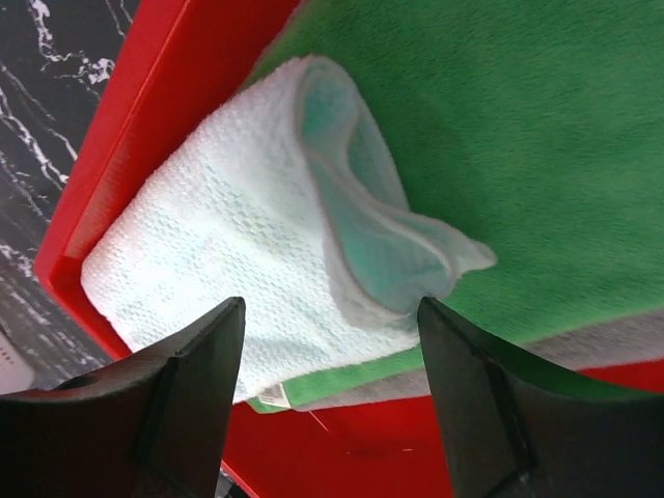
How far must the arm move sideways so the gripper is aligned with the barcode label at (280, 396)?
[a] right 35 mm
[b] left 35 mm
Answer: b
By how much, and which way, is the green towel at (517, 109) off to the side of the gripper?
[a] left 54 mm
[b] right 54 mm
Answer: b
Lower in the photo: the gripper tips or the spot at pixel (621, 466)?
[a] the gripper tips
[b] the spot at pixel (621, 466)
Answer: b
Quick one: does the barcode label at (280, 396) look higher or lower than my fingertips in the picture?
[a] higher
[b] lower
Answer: b
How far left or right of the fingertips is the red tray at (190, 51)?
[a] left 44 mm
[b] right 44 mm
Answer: a
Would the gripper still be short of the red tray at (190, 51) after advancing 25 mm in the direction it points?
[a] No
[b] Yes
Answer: b
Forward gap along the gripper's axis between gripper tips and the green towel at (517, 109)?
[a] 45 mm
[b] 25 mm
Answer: b
